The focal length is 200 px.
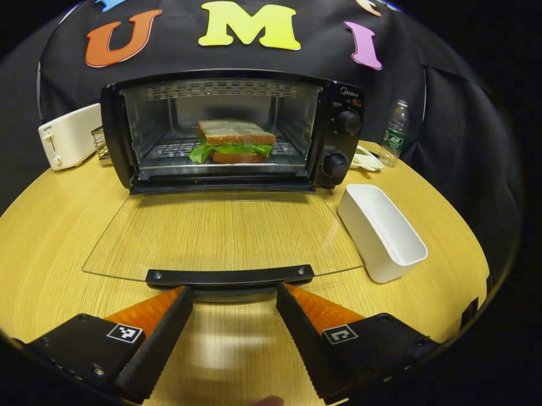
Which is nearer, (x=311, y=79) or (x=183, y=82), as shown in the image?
(x=183, y=82)

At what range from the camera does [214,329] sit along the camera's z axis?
12.5cm

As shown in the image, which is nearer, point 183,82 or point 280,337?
point 280,337

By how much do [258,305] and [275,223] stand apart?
0.12m

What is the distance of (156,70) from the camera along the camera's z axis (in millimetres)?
391

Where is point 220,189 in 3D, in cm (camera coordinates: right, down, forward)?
(-7.4, -2.3, 27.9)

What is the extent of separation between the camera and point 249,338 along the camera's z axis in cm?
12.2

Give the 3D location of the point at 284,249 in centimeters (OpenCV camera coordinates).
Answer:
(1.6, 5.8, 21.0)

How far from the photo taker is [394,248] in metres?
0.22

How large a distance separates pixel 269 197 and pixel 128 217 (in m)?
0.20

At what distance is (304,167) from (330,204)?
0.07 meters

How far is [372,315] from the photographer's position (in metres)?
0.14

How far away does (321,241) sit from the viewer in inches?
8.87

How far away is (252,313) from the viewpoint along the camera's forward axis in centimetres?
14.3

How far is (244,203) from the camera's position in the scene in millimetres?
264

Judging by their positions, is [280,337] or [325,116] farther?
[325,116]

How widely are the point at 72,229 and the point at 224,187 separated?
9.56 inches
